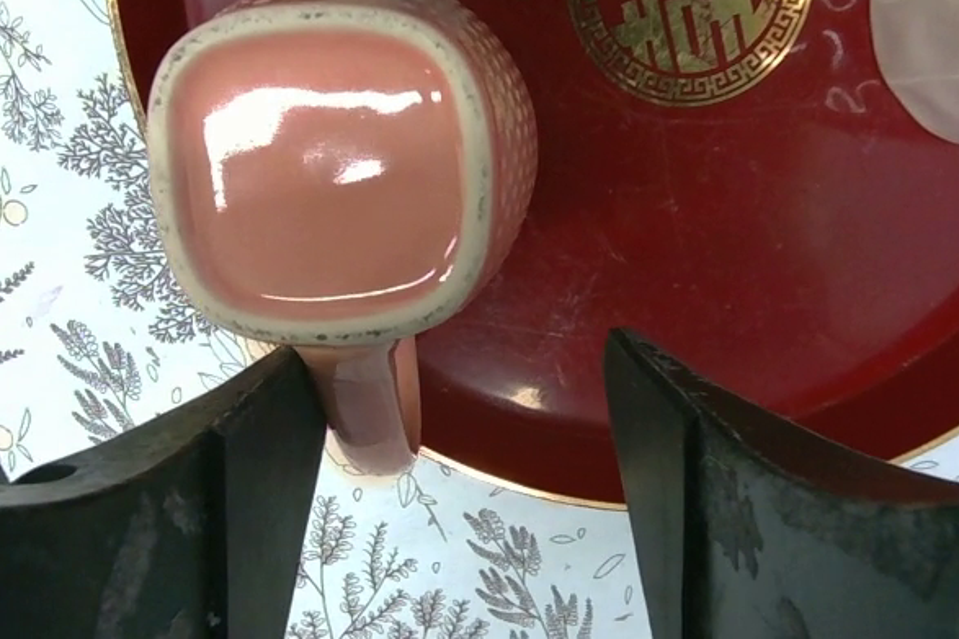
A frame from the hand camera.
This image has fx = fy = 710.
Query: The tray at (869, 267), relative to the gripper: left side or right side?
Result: Right.
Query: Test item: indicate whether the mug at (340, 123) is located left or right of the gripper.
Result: Left.
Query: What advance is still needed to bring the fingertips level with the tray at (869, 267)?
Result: 5.5 cm.
